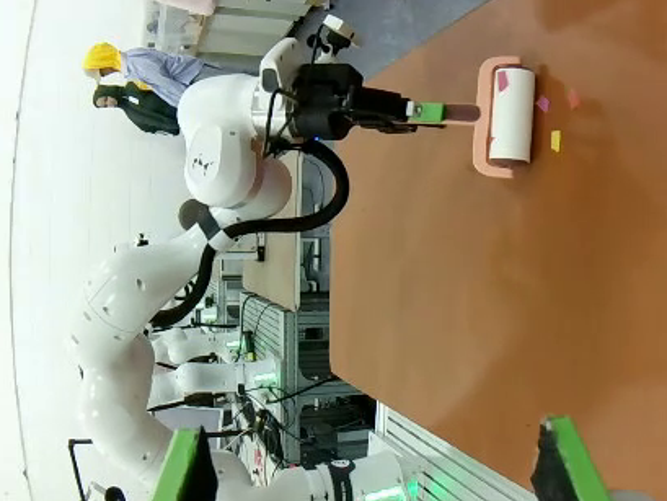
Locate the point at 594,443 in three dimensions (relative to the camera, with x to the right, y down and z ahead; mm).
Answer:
(257, 189, 523)

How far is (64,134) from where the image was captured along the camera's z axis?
3537 mm

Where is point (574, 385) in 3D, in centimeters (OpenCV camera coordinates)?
(24.7, 13.7, 55.9)

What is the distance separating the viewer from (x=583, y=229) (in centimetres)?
55.8

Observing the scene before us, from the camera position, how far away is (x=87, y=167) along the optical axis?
358.2 centimetres

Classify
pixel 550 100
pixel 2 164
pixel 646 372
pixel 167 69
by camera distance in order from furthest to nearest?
1. pixel 2 164
2. pixel 167 69
3. pixel 550 100
4. pixel 646 372

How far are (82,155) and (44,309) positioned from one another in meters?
1.002

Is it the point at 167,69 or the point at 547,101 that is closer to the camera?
the point at 547,101

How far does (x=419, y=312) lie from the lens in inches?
35.91

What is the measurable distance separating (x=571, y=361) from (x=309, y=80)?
1.419ft

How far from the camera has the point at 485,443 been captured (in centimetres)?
70.9

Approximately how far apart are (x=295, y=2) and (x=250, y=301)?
1.832 meters

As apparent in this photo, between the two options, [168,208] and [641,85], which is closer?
[641,85]

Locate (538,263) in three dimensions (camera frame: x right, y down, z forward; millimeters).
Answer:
(228, 13, 629)

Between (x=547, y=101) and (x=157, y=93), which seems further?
(x=157, y=93)

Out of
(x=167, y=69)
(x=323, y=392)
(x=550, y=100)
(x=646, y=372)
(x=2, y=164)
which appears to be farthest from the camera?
(x=2, y=164)

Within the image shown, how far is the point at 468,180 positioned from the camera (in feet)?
2.571

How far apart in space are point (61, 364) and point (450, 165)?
11.045 feet

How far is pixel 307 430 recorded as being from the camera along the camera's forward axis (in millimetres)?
2419

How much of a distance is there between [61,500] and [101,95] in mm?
2556

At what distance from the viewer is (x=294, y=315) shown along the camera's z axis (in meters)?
2.184

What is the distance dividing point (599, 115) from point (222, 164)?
0.420 meters

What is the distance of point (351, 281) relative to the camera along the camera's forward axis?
48.07 inches
